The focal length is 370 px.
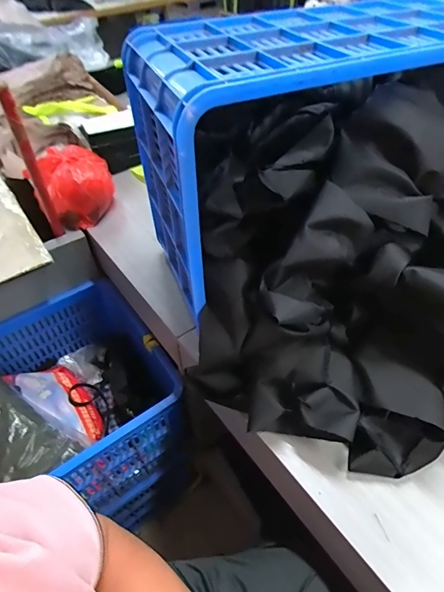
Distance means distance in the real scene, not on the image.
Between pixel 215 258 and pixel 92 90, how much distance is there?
1.15m

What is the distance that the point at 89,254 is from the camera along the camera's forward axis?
0.87 metres

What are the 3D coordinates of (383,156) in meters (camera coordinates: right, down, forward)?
(0.195, -0.167, 0.444)

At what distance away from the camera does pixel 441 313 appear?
0.44 m

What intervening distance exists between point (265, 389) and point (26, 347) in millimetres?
695

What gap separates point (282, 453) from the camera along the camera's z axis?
0.53 meters

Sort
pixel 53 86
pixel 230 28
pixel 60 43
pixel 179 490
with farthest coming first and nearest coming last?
pixel 60 43
pixel 53 86
pixel 179 490
pixel 230 28

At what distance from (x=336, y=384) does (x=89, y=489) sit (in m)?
0.57

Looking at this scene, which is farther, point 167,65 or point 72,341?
point 72,341

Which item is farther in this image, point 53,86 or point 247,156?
point 53,86

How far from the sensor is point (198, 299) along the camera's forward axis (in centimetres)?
52.1

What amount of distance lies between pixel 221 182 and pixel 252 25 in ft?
1.05

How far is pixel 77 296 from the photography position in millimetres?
907

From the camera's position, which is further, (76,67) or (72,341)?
(76,67)

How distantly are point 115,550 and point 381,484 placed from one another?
0.34 metres

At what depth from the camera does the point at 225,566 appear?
0.52 m

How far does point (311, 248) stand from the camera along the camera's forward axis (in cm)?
44.8

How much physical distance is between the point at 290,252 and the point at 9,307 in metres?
0.69

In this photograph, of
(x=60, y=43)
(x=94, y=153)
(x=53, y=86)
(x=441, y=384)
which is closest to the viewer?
(x=441, y=384)

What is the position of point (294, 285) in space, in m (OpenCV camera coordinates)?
(0.096, -0.015, 0.491)

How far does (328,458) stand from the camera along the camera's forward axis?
1.687 feet

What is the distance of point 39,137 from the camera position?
1.00m

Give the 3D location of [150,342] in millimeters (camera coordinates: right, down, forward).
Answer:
(-158, 101, 812)
